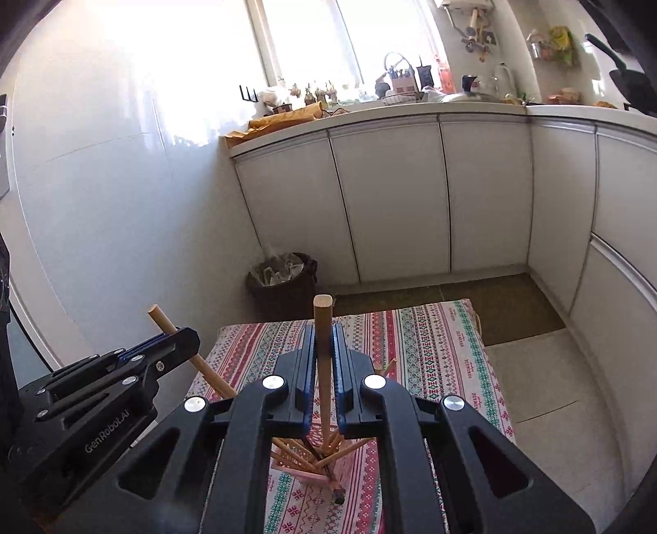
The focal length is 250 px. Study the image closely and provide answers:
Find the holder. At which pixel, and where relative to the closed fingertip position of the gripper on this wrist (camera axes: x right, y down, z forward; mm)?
(312, 466), offset (-14, 181, 91)

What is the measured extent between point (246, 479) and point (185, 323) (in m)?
0.688

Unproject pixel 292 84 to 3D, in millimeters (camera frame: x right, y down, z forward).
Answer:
(-184, -1095, 1183)

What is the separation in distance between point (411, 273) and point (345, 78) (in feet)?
3.908

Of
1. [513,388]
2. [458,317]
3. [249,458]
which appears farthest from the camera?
[513,388]

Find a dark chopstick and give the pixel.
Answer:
(335,489)

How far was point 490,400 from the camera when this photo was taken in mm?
296

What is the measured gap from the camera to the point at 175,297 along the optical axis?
0.593m

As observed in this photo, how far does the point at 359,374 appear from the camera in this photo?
85 millimetres

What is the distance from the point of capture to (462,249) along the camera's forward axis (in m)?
0.933

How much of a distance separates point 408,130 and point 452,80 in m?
0.746

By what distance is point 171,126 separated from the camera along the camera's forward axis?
571mm

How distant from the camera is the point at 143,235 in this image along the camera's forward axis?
501mm

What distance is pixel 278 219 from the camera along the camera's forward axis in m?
1.012

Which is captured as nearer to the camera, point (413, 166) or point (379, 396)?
point (379, 396)

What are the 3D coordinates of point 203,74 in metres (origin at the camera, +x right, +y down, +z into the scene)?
(-0.474, -0.768, 0.678)

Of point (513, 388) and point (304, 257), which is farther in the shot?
point (304, 257)

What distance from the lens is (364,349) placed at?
0.472 m

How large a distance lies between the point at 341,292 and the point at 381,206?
441mm
